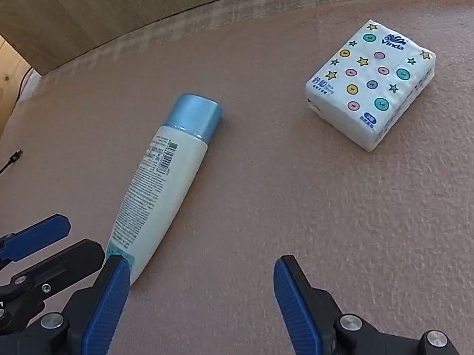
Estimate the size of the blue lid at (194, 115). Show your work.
Physical span ≈ 3.4 cm
Edge pixels: (173, 106), (217, 125)
Span in the image = √((217 − 173)² + (125 − 106)²) = 48 px
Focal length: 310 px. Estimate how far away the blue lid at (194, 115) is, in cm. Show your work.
Depth = focal length × physical span / span in the image = 310 × 3.4 / 48 = 22.0 cm
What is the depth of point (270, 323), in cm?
15.8
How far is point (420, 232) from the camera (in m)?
0.13
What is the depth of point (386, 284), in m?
0.13
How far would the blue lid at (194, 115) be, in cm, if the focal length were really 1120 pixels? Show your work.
Depth = focal length × physical span / span in the image = 1120 × 3.4 / 48 = 79.3 cm
